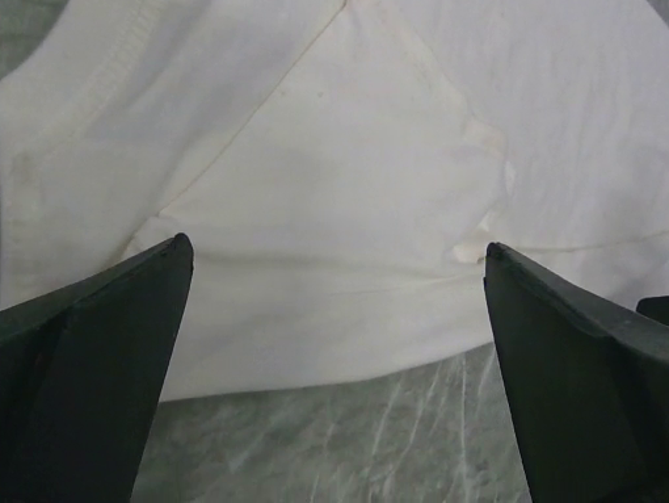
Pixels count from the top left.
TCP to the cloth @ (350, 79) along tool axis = 14.0 centimetres
